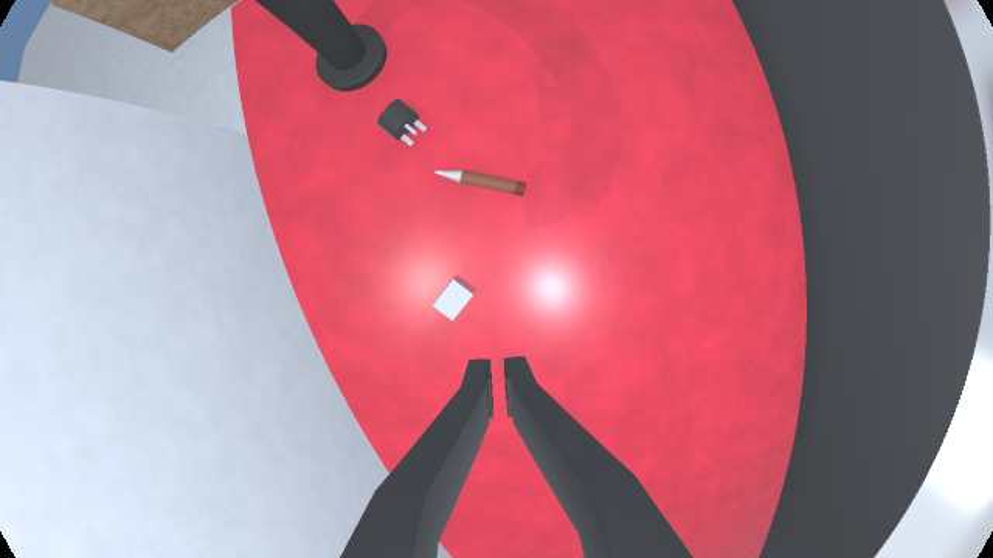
(1) How far forward is the point at [681, 93], measured from the fingertips along where the gripper points, in inches?
Solution: 10.7 inches.
(2) How far forward is the marker at [486, 182], measured from the fingertips along where the gripper points, in inches?
Solution: 9.8 inches.
(3) How far forward is the plug at [401, 121], measured from the fingertips along where the gripper points, in inches?
Solution: 8.9 inches.
(4) How far forward is the point at [683, 90], measured from the fingertips along where the gripper points, in inches?
Solution: 10.7 inches.
(5) How far forward is the block at [453, 298], measured from the fingertips along where the gripper points, in inches?
Solution: 9.8 inches.
